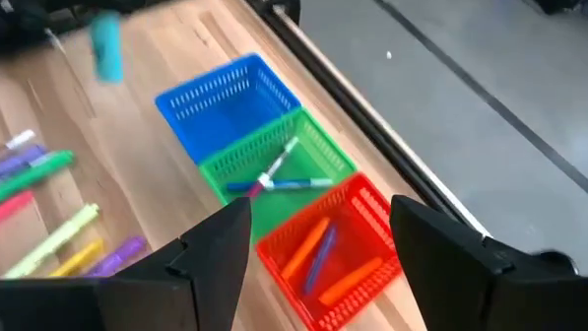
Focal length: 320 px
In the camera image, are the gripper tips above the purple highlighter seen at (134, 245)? yes
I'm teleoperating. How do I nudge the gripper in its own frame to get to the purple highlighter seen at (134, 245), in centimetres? 18.8 to the left, then 16.3 down, then 20.0 forward
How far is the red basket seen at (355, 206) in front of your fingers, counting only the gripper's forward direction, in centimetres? 26.2
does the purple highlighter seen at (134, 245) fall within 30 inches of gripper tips yes
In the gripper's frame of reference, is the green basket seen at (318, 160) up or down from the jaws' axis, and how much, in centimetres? 10.1 down
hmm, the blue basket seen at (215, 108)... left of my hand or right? left
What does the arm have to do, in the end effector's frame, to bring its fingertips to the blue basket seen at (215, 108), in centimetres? 12.4 to the left, then 4.3 down, then 35.7 forward
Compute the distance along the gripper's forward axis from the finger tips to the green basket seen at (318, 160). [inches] 11.9
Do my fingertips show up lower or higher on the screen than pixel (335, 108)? lower
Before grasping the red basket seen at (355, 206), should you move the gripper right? yes
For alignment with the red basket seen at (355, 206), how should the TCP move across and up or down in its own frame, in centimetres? 6.6 to the right, then 14.8 down
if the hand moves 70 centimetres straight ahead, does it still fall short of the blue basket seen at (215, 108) no
